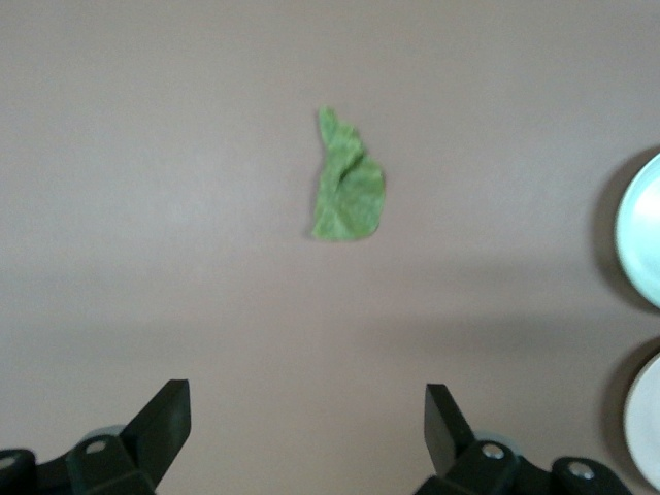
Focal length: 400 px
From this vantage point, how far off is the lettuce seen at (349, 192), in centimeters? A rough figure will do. Its depth is about 45 cm.
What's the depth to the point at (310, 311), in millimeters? Looks like 470 mm.
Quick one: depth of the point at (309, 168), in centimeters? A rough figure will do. About 46 cm.
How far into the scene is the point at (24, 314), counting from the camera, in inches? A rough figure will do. 19 in from the camera.
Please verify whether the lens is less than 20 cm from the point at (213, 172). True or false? False
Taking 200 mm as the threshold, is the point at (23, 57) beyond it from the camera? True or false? True
